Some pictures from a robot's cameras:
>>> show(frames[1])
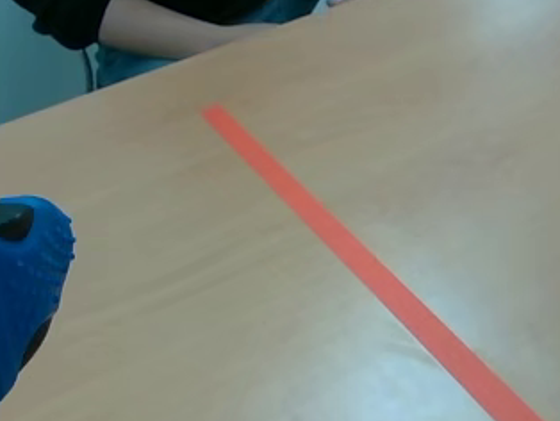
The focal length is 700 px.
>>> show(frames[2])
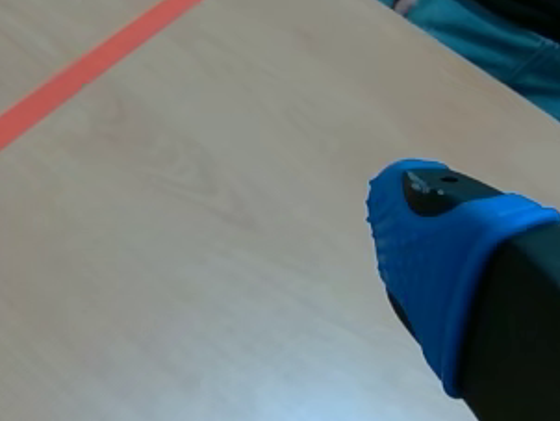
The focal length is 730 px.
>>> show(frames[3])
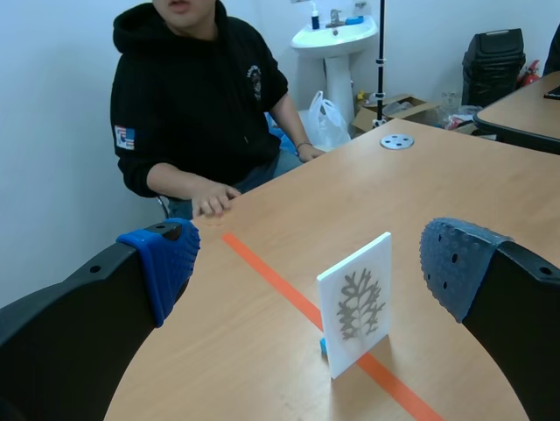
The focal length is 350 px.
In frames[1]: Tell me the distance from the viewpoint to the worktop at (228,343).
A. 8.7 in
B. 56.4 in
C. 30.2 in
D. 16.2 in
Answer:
D
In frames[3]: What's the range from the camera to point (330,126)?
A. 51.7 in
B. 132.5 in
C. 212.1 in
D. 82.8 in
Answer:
D
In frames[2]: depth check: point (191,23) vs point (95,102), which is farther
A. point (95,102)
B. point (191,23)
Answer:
B
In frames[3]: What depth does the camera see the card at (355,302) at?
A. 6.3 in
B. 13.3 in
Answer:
B
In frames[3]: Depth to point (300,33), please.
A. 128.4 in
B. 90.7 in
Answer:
B
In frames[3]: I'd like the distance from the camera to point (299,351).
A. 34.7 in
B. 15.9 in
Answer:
B
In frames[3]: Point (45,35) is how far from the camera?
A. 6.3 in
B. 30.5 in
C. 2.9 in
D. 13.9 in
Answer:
B
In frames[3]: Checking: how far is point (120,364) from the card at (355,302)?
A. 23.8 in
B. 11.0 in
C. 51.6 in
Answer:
B
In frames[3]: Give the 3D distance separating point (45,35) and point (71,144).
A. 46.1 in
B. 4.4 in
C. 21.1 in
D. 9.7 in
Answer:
D
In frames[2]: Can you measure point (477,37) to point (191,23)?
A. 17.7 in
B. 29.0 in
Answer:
A
